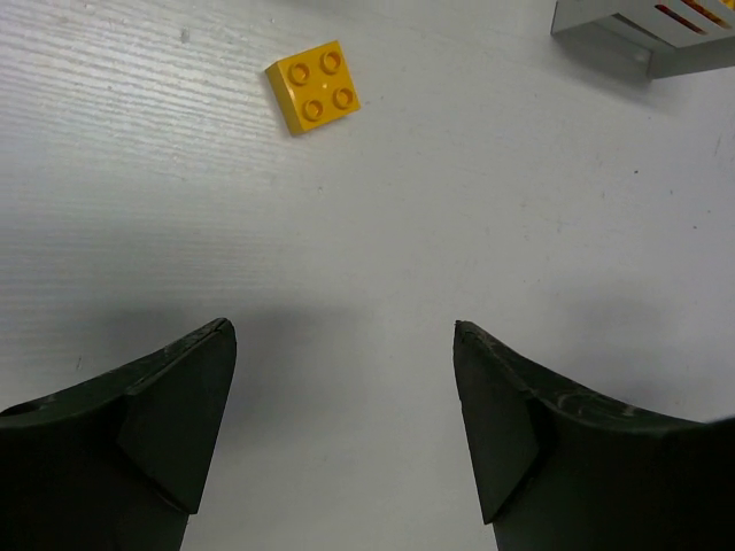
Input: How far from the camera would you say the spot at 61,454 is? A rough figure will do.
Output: 6 centimetres.
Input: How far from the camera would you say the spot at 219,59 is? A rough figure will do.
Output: 20 centimetres.
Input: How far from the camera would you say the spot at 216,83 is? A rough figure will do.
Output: 20 centimetres.
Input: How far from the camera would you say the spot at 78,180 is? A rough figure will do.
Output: 19 centimetres.
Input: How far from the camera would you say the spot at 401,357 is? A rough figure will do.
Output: 28 centimetres.
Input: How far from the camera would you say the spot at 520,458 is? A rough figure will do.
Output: 9 centimetres.
